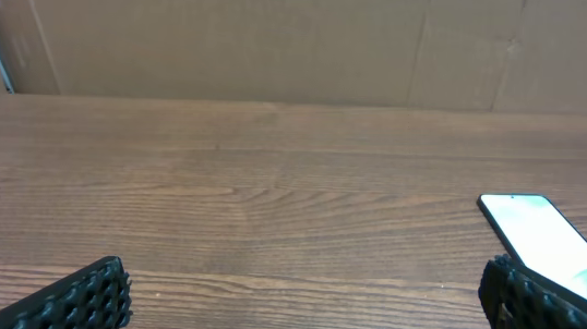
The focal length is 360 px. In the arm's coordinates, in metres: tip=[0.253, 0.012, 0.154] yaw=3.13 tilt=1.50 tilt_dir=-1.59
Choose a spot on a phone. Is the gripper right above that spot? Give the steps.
Phone: at (543, 242)
Where the gripper would land: below the image
Gap right in the image ≈ 0.231 m
Gap up in the image ≈ 0.172 m
Image right, in the arm's axes = (cos(yaw), sin(yaw)) = (cos(3.13), sin(3.13)) = (-1.000, 0.012)
Image up, in the arm's axes = (-sin(yaw), cos(yaw)) = (-0.012, -1.000)
Move = gap right × image right + gap up × image up = 0.231 × (-1.000, 0.012) + 0.172 × (-0.012, -1.000) = (-0.233, -0.169) m
Goal = tip + move = (0.253, 0.012) + (-0.233, -0.169) = (0.020, -0.157) m
Length of the move = √((-0.233)² + (-0.169)²) = 0.288 m
Lined up (within 0.02 m)? 0.288 ≥ 0.02, so no
